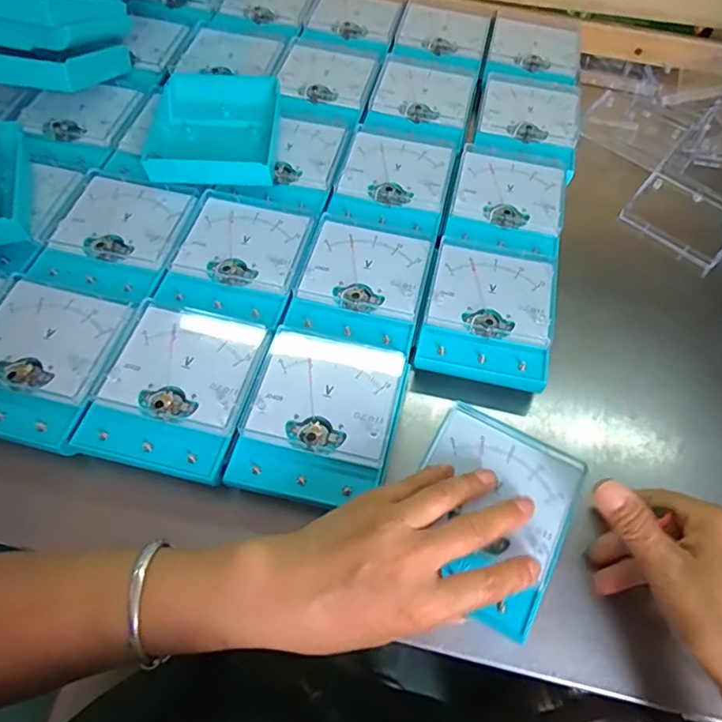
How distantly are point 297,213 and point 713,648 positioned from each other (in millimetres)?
403

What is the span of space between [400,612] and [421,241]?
27.8 centimetres

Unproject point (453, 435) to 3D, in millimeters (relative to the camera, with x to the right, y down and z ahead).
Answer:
(64, 50, 351)

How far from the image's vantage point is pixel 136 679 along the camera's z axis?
497 mm

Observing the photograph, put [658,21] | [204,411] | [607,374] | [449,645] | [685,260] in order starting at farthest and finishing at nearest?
[658,21] > [685,260] > [607,374] > [204,411] > [449,645]

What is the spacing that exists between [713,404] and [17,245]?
562mm

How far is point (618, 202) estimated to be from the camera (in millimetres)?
486

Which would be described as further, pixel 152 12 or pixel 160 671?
pixel 152 12

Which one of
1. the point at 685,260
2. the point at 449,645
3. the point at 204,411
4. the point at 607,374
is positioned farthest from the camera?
the point at 685,260

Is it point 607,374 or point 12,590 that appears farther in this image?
point 607,374

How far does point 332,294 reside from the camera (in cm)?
40.8

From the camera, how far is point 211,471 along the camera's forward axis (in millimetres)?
353

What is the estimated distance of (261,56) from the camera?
54.4 centimetres

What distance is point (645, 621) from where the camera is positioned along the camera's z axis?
13.51 inches

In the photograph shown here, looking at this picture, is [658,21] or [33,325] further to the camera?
[658,21]

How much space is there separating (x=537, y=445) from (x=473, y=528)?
0.09 m

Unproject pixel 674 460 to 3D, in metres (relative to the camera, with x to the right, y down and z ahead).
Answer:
(0.233, 0.073, 0.371)

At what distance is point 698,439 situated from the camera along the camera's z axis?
0.38m

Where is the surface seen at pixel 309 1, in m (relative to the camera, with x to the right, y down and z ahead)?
(-0.057, -0.405, 0.580)

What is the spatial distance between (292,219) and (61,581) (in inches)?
11.68

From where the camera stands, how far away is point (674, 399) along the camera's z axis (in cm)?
39.5

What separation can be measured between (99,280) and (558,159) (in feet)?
1.36

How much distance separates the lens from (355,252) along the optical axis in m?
0.42
